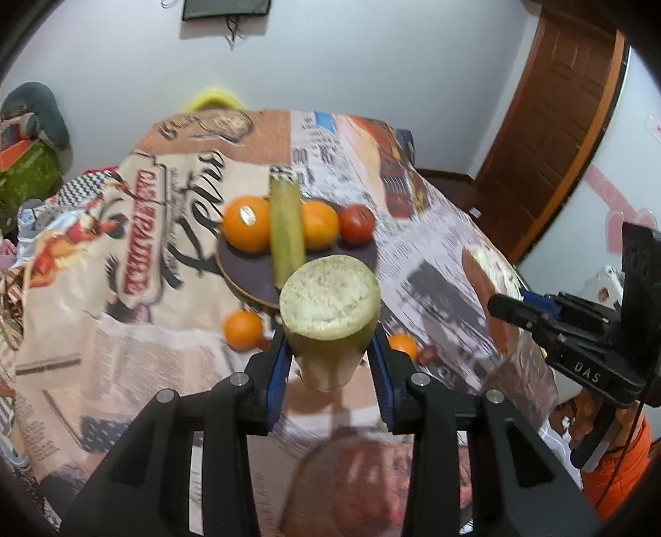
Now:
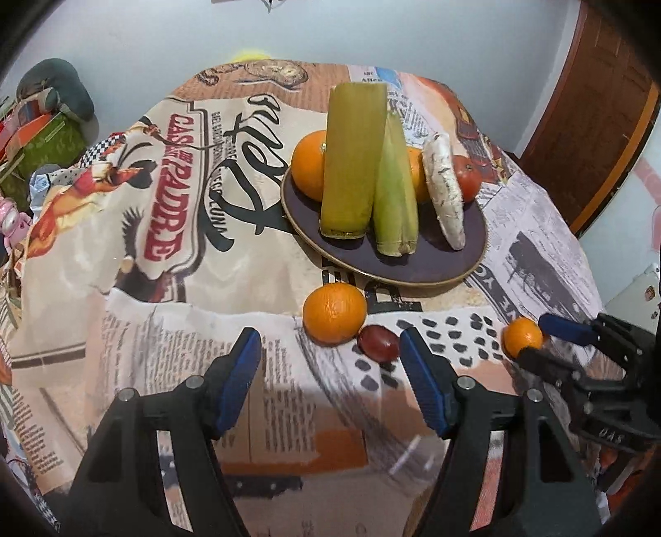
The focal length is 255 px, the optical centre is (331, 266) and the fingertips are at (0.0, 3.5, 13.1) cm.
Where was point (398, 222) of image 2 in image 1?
[283, 268]
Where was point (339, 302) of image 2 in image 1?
[243, 323]
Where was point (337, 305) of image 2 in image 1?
[242, 324]
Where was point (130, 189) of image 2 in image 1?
[109, 239]
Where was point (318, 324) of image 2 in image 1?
[232, 337]
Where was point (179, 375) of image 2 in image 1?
[149, 370]
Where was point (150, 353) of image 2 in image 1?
[130, 357]
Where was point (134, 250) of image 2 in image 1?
[115, 287]
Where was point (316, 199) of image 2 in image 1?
[240, 249]
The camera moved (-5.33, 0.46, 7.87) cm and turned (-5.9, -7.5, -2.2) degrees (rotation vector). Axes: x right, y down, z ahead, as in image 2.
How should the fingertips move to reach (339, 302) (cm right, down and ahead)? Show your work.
Match in image 1: (243, 323)
Lens distortion: too large to triangulate
Estimated depth ≈ 13.5 cm
Right of the camera = (x − centre x) × depth / focal length = (339 − 331) × 13.5 / 255 = 0.4 cm
Down from the camera = (y − centre y) × depth / focal length = (302 − 266) × 13.5 / 255 = 1.9 cm
From the fingertips = (right, down, depth) − fingertips = (0.4, 1.9, 13.5) − (0.0, 3.5, 13.1) = (0.4, -1.6, 0.4) cm
Between the fingers? maybe
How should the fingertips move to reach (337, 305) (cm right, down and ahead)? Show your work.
Match in image 1: (242, 324)
Lens distortion: too large to triangulate
Estimated depth ≈ 13.4 cm
Right of the camera = (x − centre x) × depth / focal length = (337 − 331) × 13.4 / 255 = 0.3 cm
Down from the camera = (y − centre y) × depth / focal length = (305 − 266) × 13.4 / 255 = 2.0 cm
From the fingertips = (right, down, depth) − fingertips = (0.3, 2.0, 13.4) − (0.0, 3.5, 13.1) = (0.3, -1.5, 0.3) cm
Between the fingers? maybe
